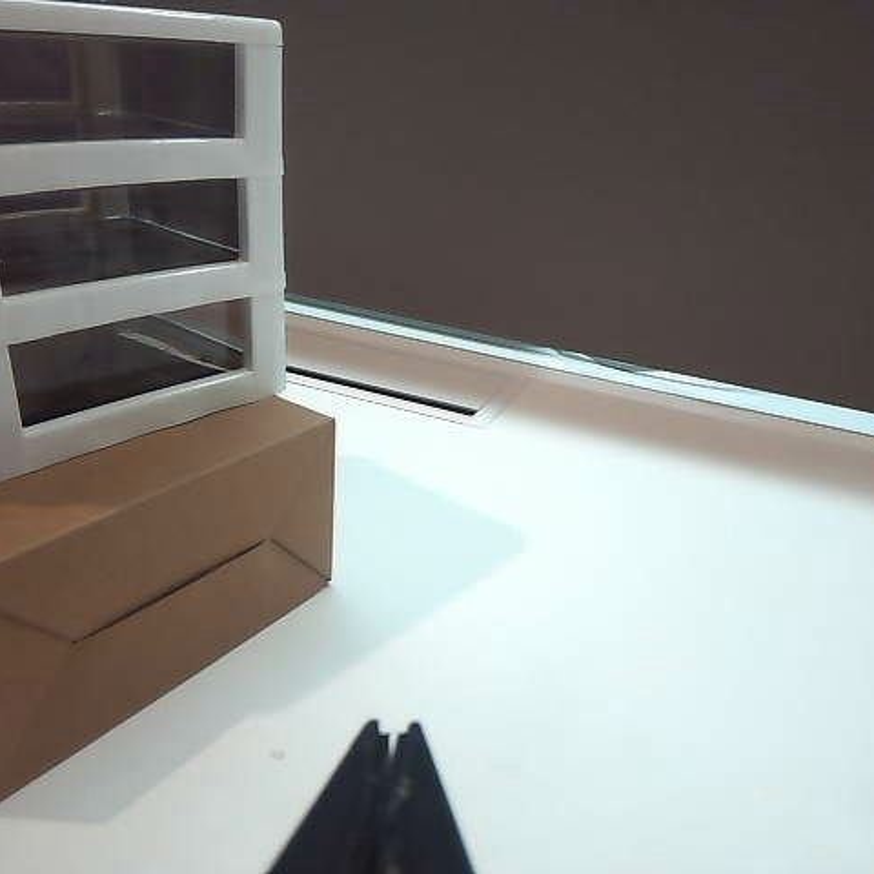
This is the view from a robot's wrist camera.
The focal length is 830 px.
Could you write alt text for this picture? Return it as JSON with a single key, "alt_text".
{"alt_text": "Black gripper tips over a white surface, with a white-framed drawer unit resting on a brown cardboard box to the left."}
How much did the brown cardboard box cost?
I can't tell what the box cost from a photo.
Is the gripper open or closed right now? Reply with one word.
Closed
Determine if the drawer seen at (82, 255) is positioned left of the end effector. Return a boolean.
True
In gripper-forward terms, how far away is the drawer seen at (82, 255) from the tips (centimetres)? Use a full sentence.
The drawer seen at (82, 255) lies ahead of the gripper tips, along the gripper axis, by 22 centimetres.
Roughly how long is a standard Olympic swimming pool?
50 metres
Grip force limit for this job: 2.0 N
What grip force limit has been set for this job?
The grip force limit is set to 2.0 N.
